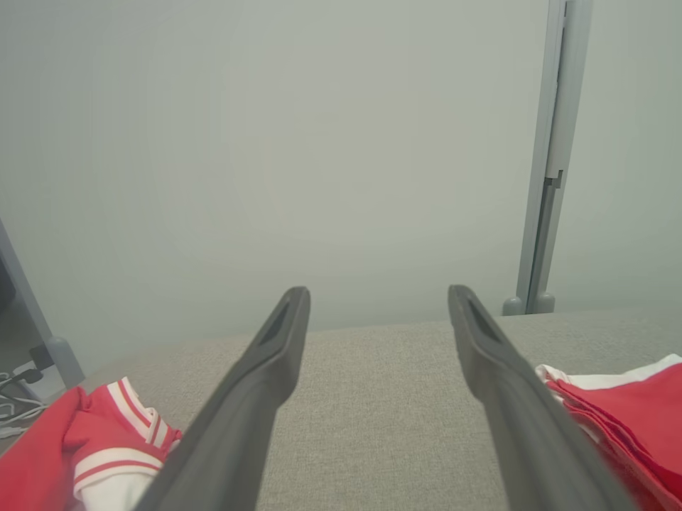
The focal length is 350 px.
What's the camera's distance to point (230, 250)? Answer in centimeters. 69 centimeters
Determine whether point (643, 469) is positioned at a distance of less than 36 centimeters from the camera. yep
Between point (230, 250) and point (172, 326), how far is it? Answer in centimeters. 22 centimeters
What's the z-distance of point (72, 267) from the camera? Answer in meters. 0.71 meters
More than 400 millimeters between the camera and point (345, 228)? yep
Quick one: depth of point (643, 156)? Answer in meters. 0.60 meters
